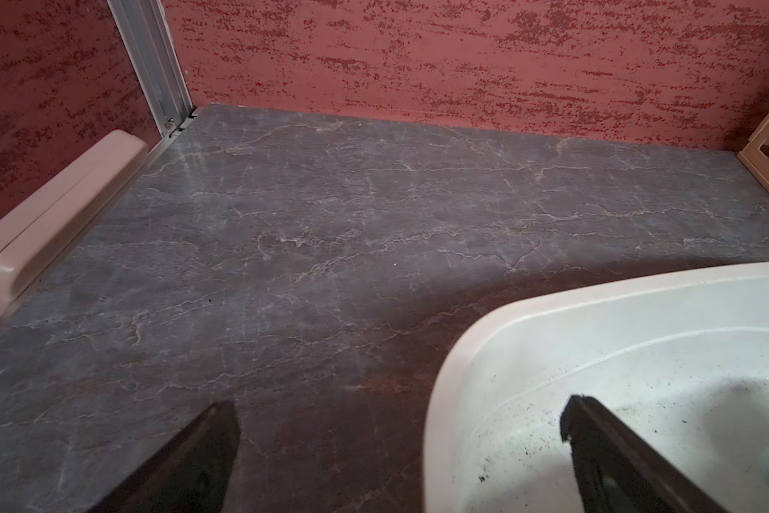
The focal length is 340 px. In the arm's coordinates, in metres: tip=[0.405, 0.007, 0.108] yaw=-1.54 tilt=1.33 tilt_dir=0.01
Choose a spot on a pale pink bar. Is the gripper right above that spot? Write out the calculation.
Pale pink bar: at (49, 212)
Where the gripper would land: (385, 505)
Gap right in the image ≈ -0.251 m
Gap up in the image ≈ 0.154 m
Image right, in the arm's axes = (cos(yaw), sin(yaw)) = (cos(-1.54), sin(-1.54)) = (0.031, -1.000)
Image up, in the arm's axes = (-sin(yaw), cos(yaw)) = (1.000, 0.031)
Move = gap right × image right + gap up × image up = -0.251 × (0.031, -1.000) + 0.154 × (1.000, 0.031) = (0.146, 0.256) m
Target = tip + move = (0.405, 0.007) + (0.146, 0.256) = (0.551, 0.263) m
Distance to move = √(0.146² + 0.256²) = 0.295 m
Lined up (within 0.02 m)? 0.295 ≥ 0.02, so no
